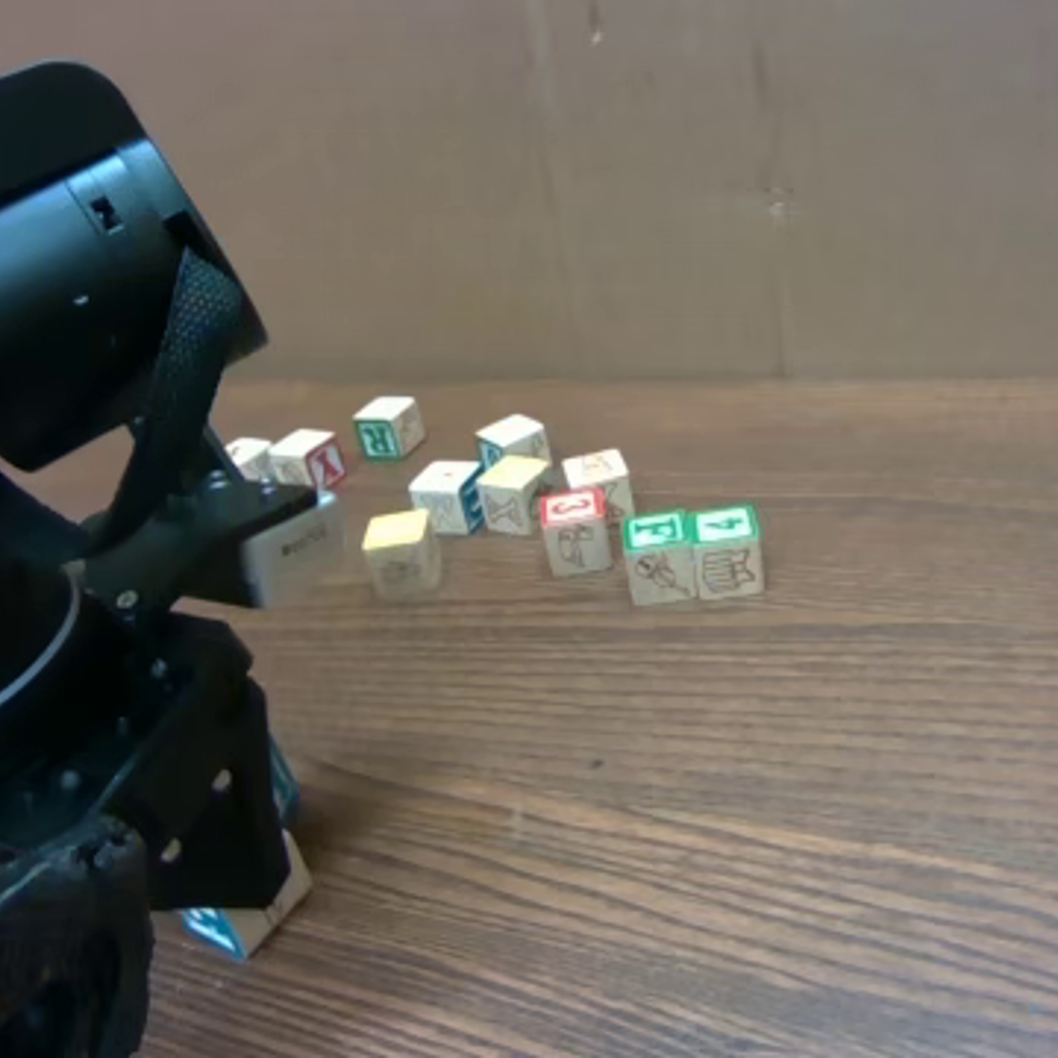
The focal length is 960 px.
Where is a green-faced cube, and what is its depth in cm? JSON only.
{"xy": [656, 533], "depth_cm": 43.1}
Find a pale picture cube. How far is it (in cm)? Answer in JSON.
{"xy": [577, 533], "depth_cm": 45.7}
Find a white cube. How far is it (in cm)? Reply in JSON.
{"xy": [598, 471], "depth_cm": 49.4}
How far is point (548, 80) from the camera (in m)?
0.595
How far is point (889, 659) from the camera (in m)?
0.381
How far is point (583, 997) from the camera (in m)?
0.274
